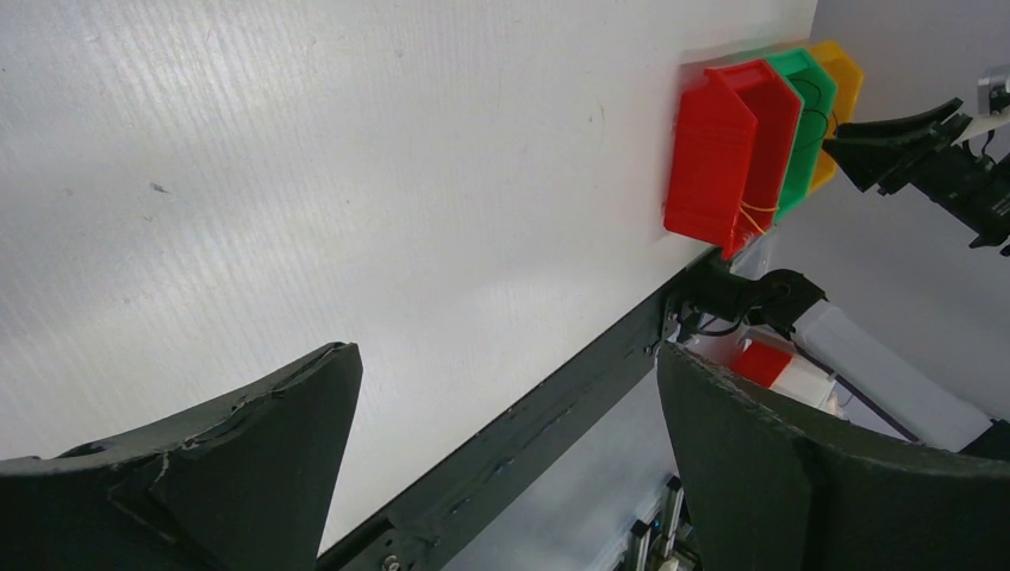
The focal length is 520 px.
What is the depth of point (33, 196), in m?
0.189
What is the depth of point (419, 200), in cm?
31.9
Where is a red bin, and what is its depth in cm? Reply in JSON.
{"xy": [737, 118], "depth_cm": 47.7}
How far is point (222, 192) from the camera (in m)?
0.234
